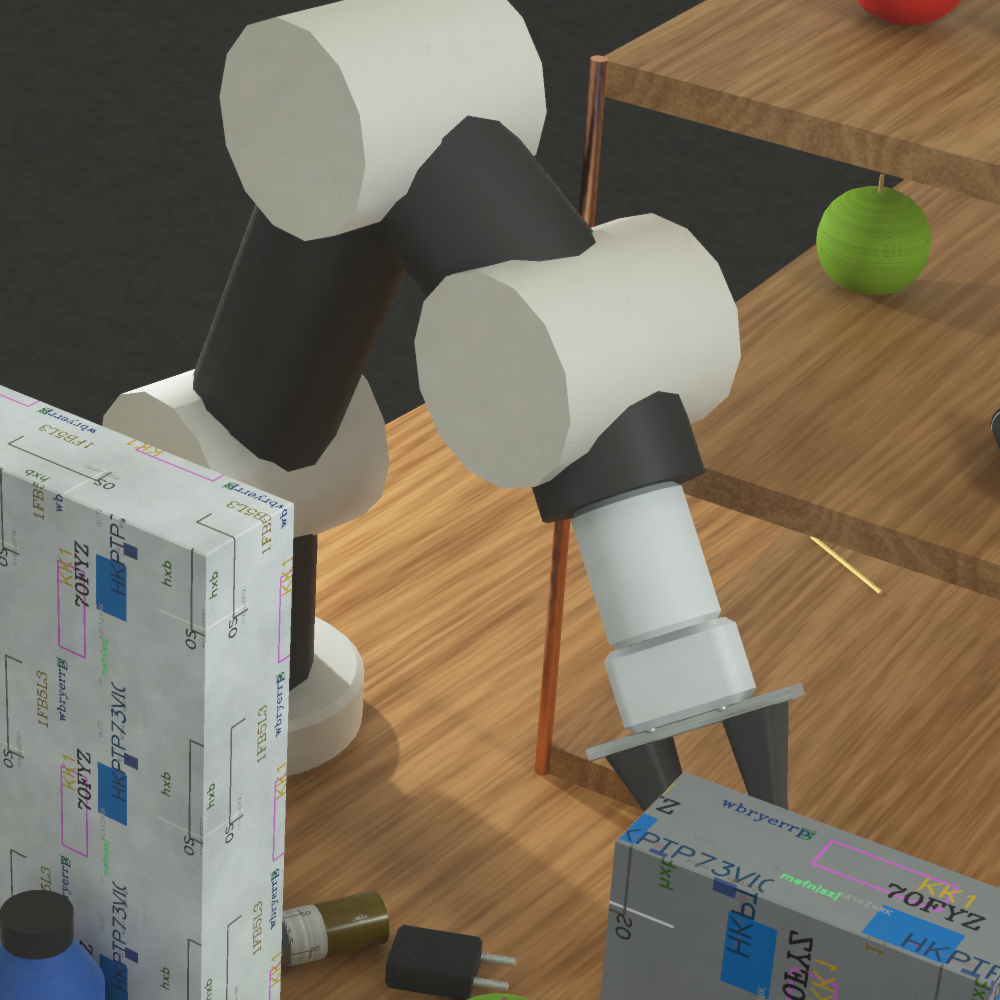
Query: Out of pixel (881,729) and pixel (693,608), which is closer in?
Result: pixel (693,608)
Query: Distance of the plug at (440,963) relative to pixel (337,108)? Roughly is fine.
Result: 0.4 m
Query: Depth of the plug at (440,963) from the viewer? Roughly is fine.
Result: 1.4 m
